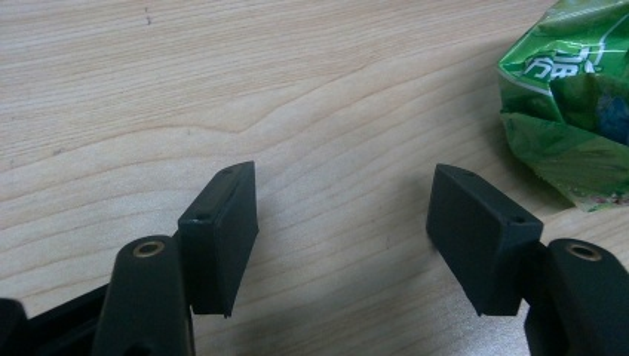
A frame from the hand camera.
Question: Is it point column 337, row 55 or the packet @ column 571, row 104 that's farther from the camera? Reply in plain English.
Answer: It would be point column 337, row 55.

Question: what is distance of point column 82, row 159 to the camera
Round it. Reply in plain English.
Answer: 5 in or so.

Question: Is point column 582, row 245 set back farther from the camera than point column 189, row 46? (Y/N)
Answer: N

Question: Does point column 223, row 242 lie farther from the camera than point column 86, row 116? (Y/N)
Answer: N

